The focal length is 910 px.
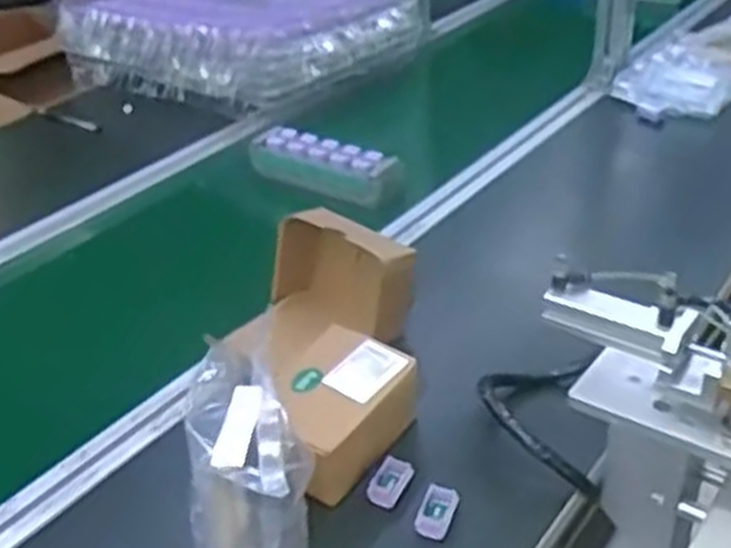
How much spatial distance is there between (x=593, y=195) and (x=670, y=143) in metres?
0.126

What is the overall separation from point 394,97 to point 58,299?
2.187 feet

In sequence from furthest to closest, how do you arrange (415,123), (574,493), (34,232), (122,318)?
1. (415,123)
2. (122,318)
3. (34,232)
4. (574,493)

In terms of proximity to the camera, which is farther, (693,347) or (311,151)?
(311,151)

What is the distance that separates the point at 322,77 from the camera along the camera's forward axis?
4.180ft

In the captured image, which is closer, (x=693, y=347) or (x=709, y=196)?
(x=693, y=347)

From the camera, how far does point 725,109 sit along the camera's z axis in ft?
3.995

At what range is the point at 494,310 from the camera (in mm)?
1363

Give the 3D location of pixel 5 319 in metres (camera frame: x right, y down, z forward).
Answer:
(-0.413, 0.053, 1.032)

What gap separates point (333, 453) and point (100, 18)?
96.7 centimetres

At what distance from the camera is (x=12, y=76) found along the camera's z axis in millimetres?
2505

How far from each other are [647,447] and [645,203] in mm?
586

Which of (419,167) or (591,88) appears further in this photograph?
(419,167)

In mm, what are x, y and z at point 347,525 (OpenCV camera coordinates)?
(-13, 179, 654)

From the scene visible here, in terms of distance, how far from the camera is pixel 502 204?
52.28 inches

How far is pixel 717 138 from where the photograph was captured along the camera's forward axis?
1.233 metres

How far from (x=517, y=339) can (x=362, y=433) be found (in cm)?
74.6

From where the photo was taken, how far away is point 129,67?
1.370 meters

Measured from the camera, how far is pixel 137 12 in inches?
52.96

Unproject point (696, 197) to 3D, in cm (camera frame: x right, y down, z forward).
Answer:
(45.9, -10.7, 128.7)

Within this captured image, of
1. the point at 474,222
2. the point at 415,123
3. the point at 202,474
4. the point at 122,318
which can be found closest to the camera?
the point at 202,474

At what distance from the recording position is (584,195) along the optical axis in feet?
4.280

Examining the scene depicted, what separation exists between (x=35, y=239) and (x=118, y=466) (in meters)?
0.422
